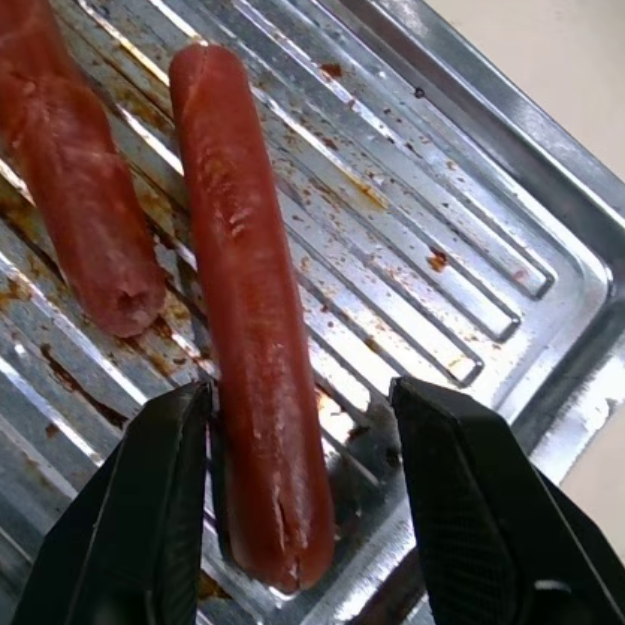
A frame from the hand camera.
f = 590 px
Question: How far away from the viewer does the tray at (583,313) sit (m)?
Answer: 0.131

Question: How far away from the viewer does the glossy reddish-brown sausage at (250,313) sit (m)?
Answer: 0.101

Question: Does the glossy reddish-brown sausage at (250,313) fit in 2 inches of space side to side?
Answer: yes

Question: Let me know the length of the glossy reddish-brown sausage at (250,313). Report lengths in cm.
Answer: 10.3

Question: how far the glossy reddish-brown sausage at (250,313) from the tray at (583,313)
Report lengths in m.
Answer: 0.079

